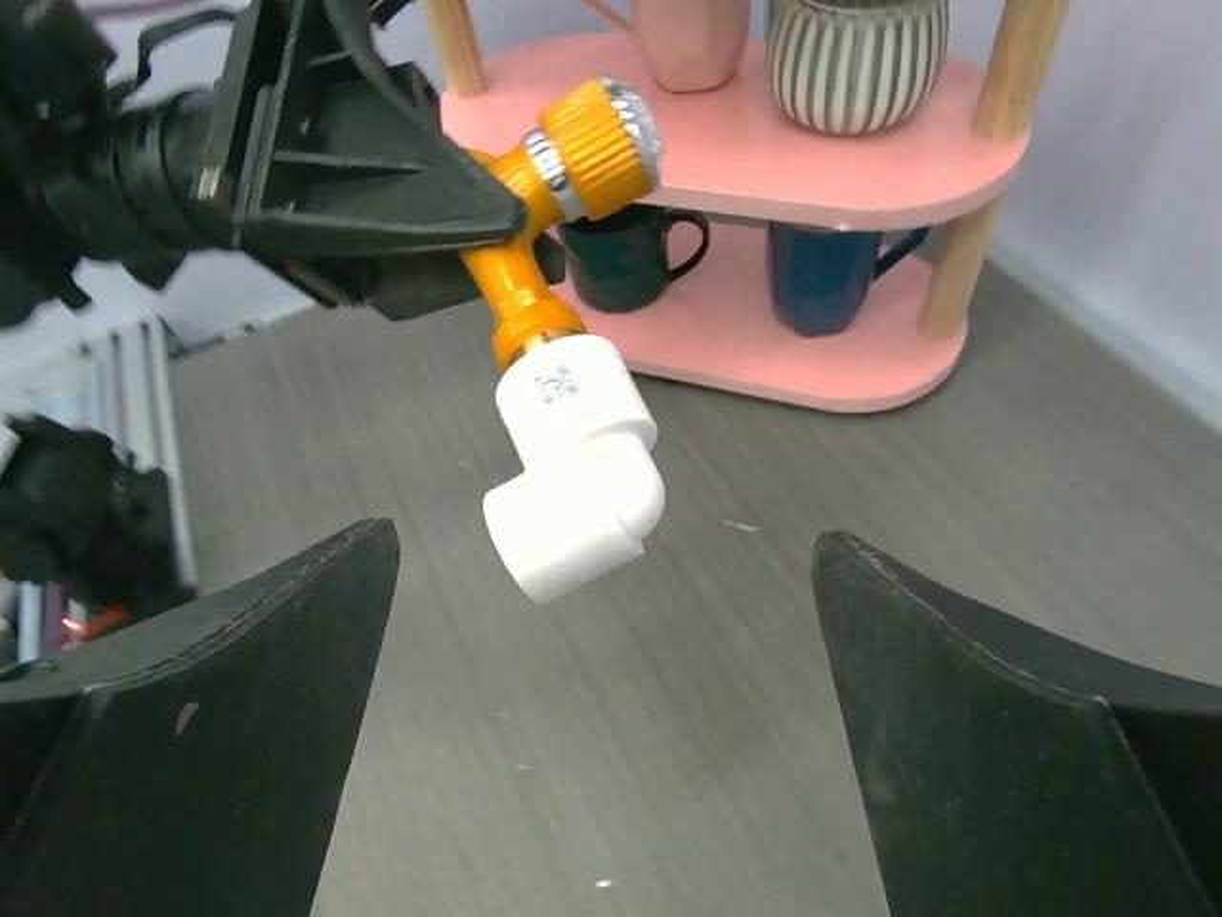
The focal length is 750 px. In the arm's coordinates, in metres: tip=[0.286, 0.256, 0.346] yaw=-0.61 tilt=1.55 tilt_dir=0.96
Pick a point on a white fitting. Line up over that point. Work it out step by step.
White fitting: at (569, 520)
Spot straight below the gripper: (675, 864)
Offset right in the image ~ -0.011 m
Offset up in the image ~ 0.023 m
Image right, in the arm's axes = (cos(yaw), sin(yaw)) = (cos(-0.61), sin(-0.61)) = (0.820, -0.573)
Image up, in the arm's axes = (-sin(yaw), cos(yaw)) = (0.573, 0.820)
Move = offset right * image right + offset up * image up = -0.011 * (0.820, -0.573) + 0.023 * (0.573, 0.820) = (0.004, 0.025) m
New position = tip + move = (0.286, 0.256) + (0.004, 0.025) = (0.290, 0.281) m
Distance to move = sqrt(0.004**2 + 0.025**2) = 0.025 m
Lined up before moving (within 0.02 m)? 0.025 >= 0.02, so no
